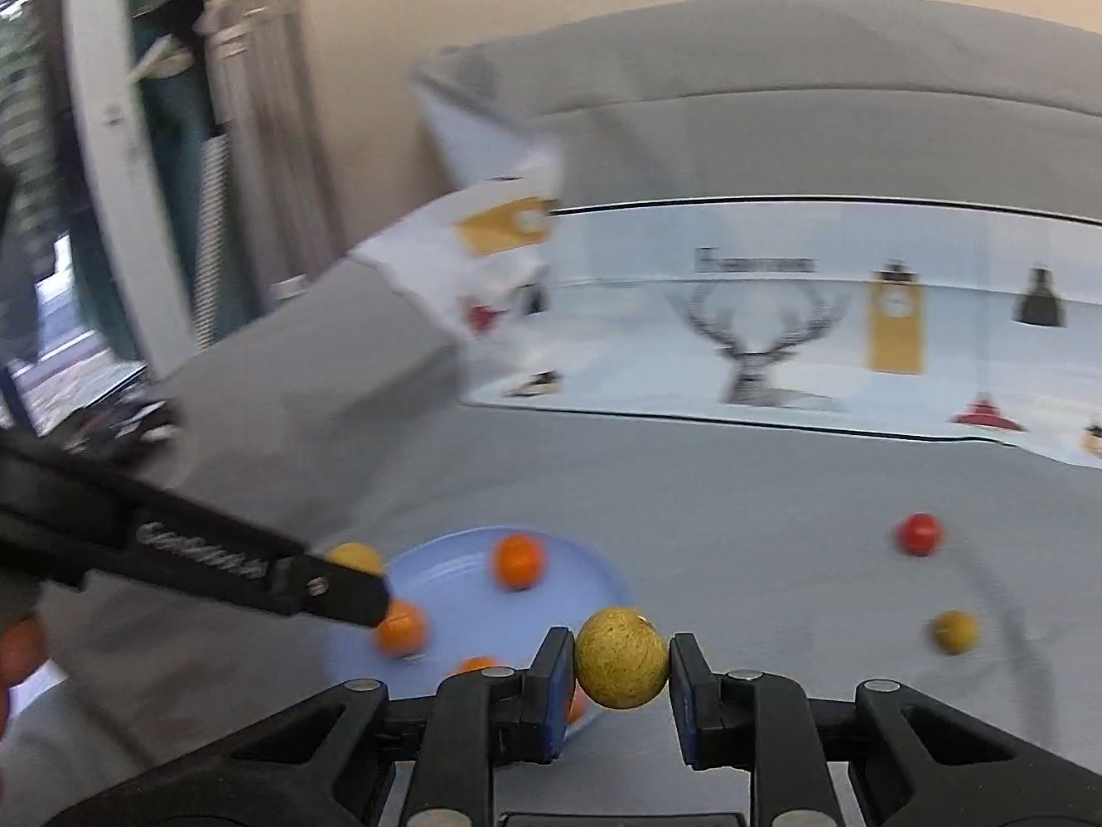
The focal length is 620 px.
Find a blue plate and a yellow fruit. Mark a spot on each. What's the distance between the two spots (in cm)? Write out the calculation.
Blue plate: pixel (474, 616), depth ≈ 40.9 cm
Yellow fruit: pixel (621, 664), depth ≈ 13.0 cm
Difference in the image plane ≈ 11.0 cm
Depth difference = 40.9 − 13.0 = 27.9 cm
Total distance = √(difference in the image plane² + depth difference²) = √(11.0² + 27.9²) = 30.0 cm
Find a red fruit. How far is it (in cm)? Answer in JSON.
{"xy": [916, 533], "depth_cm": 41.2}
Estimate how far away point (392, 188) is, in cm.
94.2
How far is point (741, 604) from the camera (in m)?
0.404
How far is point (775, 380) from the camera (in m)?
0.632
